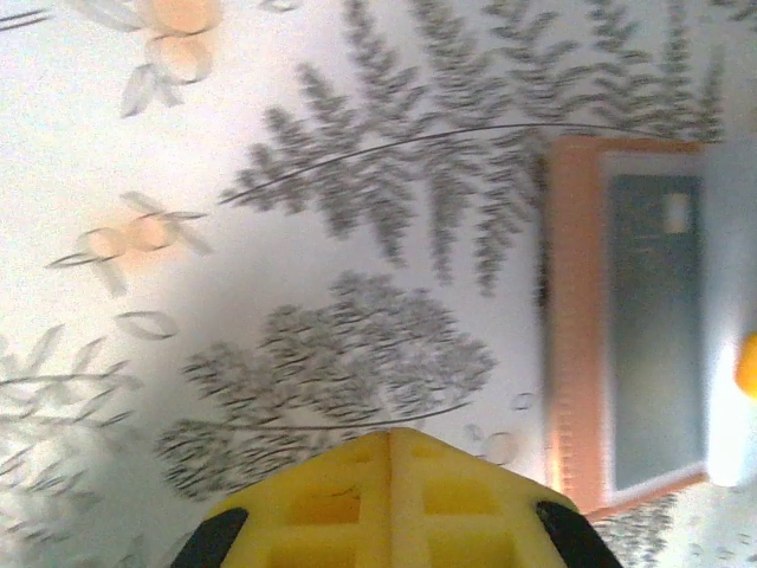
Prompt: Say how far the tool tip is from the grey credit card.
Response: ~8.4 centimetres

